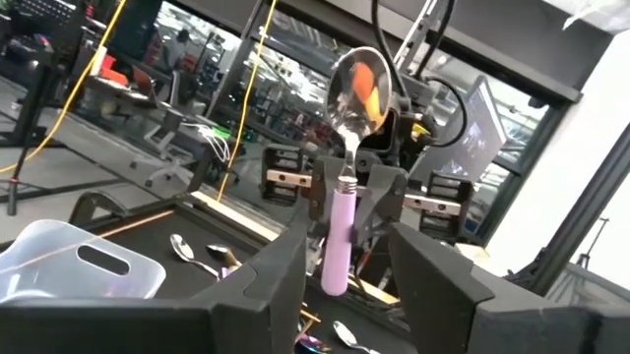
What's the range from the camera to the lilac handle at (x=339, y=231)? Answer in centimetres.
20.3 centimetres
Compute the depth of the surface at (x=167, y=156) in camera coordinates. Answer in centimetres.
300.1 centimetres
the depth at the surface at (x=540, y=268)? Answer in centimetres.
60.0 centimetres
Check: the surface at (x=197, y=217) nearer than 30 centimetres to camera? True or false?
false
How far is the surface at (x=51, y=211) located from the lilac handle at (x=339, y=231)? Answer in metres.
2.272 metres
